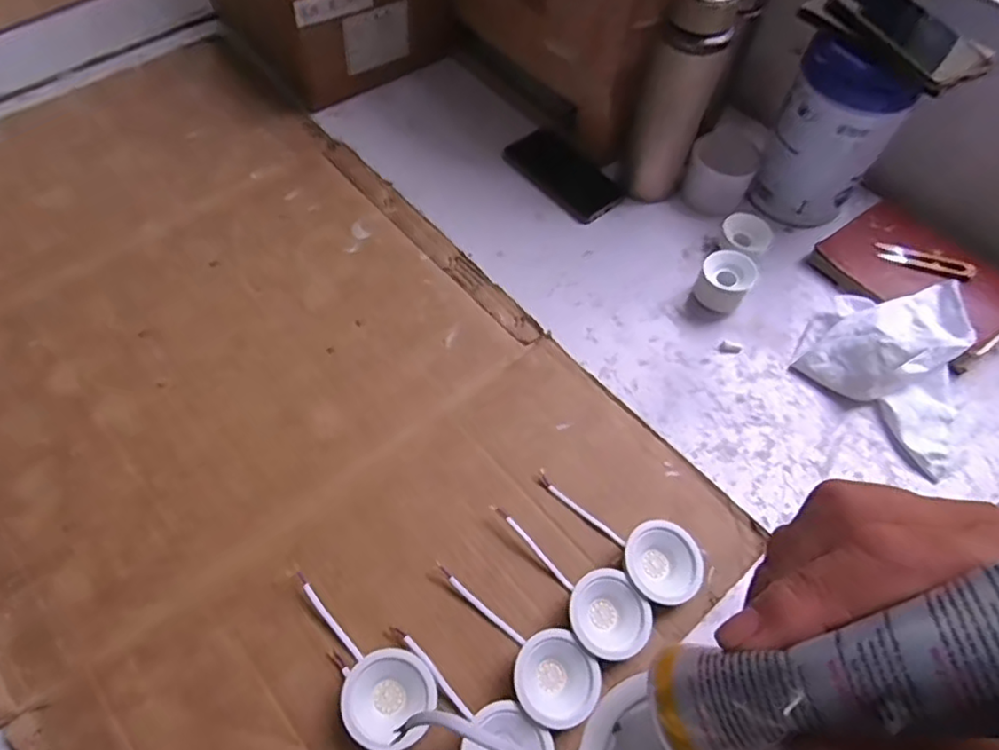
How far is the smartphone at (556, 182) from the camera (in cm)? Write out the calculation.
Edge pixels: (522, 138), (609, 211)
Physical size parallel to the image plane: about 15.2 cm
Apparent size = sqrt((609 - 522)^2 + (211 - 138)^2) = 114 px
Focal length: about 620 px
Depth = focal length * physical size / apparent size = 620 * 15.2 / 114 = 82.7 cm
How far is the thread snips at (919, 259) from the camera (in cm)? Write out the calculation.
Edge pixels: (874, 247), (976, 273)
Physical size parallel to the image plane: about 12.4 cm
Apparent size = sqrt((976 - 874)^2 + (273 - 247)^2) = 105 px
Depth = focal length * physical size / apparent size = 620 * 12.4 / 105 = 73.2 cm
